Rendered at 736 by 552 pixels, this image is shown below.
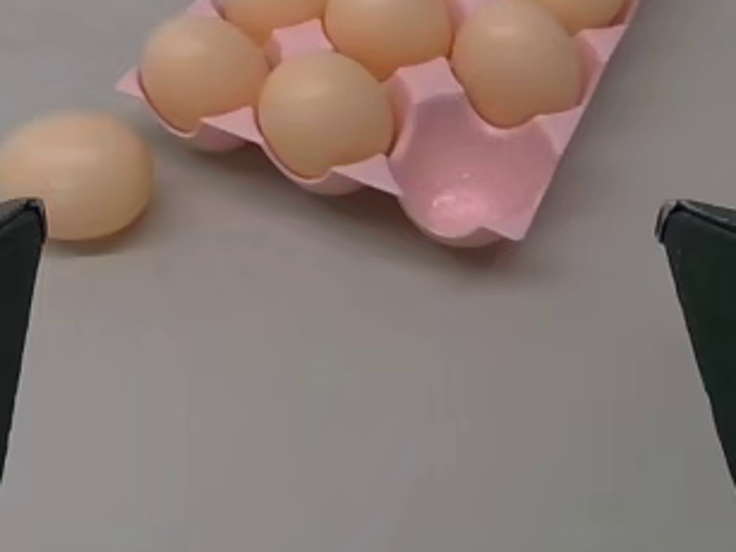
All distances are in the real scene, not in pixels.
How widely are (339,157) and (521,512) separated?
0.10 m

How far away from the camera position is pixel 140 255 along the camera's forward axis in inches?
10.54

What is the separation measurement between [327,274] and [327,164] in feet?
0.10

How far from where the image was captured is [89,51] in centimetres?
33.6

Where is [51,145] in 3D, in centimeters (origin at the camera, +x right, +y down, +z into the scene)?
(-8.9, -3.7, 25.6)

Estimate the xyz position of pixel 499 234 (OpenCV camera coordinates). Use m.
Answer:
(0.034, -0.012, 0.257)

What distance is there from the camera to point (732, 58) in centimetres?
35.2

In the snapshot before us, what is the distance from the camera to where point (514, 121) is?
0.944 ft

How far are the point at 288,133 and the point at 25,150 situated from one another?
7.4 centimetres

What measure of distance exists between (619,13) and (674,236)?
235 millimetres

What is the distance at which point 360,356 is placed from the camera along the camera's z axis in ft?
0.82

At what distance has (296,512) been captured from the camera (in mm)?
220

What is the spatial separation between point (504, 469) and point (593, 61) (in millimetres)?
136

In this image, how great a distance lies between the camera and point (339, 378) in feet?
0.80

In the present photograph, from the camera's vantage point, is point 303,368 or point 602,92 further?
point 602,92

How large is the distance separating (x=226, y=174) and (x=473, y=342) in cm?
9.6

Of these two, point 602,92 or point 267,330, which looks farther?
point 602,92

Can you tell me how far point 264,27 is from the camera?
29.8 centimetres

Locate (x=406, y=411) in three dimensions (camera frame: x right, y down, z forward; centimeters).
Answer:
(0.9, 3.3, 23.9)

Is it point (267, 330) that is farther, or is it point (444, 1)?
point (444, 1)

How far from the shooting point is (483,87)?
28.8 centimetres
